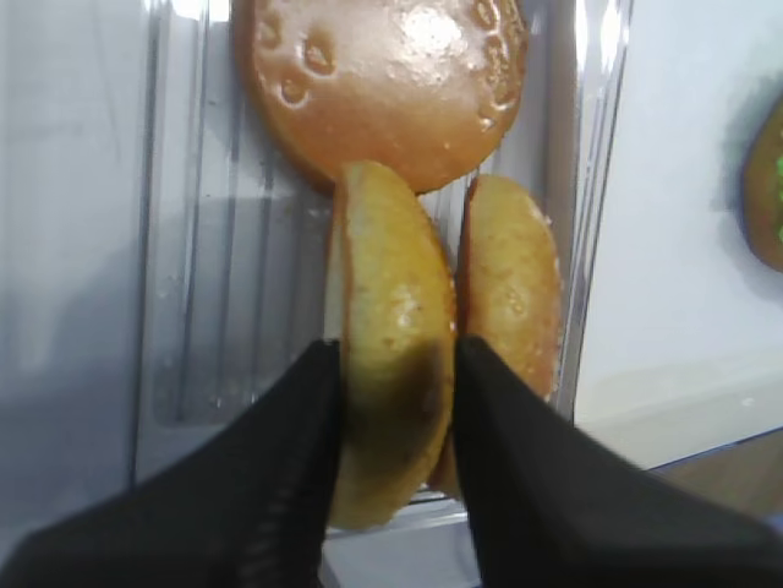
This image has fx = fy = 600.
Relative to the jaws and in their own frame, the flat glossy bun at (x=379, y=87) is 0.4 centimetres to the left, 5.5 centimetres up and 7.8 centimetres forward.
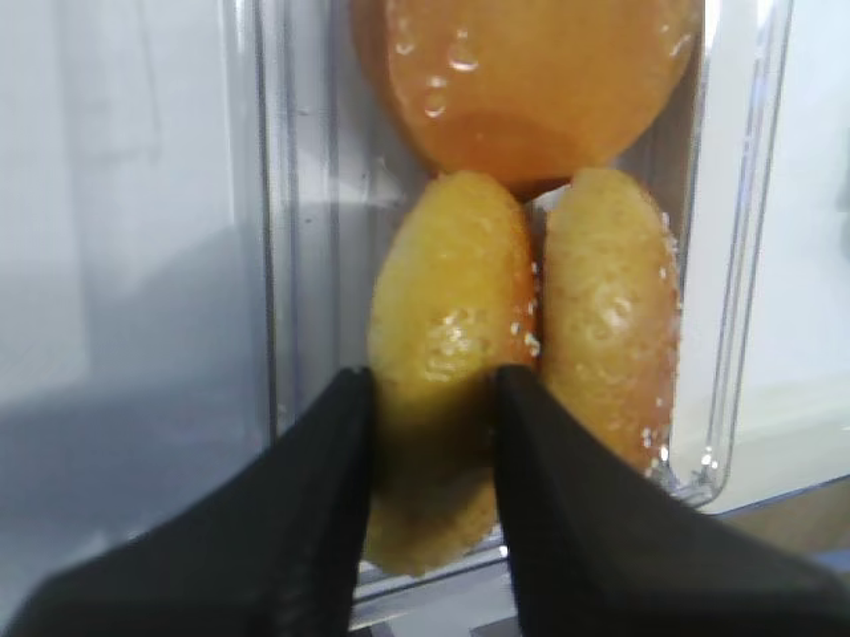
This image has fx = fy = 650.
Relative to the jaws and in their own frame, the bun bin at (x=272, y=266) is 4.2 centimetres to the left, 1.1 centimetres up and 6.4 centimetres forward.
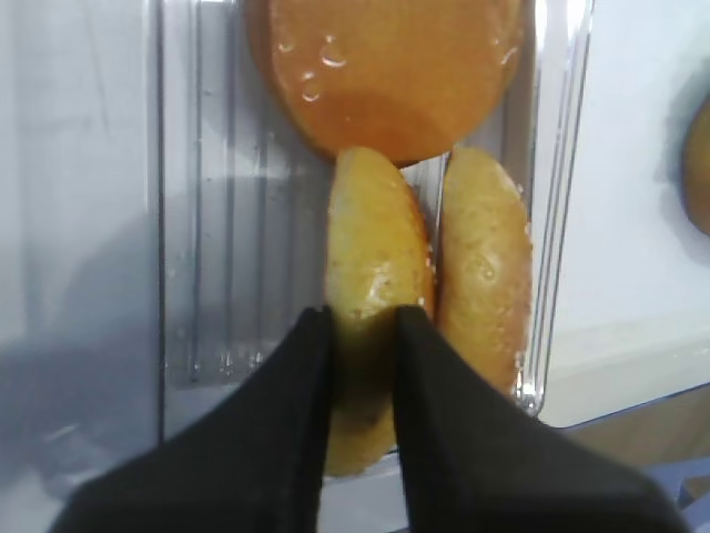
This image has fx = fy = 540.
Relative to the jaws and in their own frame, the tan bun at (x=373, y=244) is 0.3 centimetres to the right, 2.5 centimetres up and 1.1 centimetres forward.
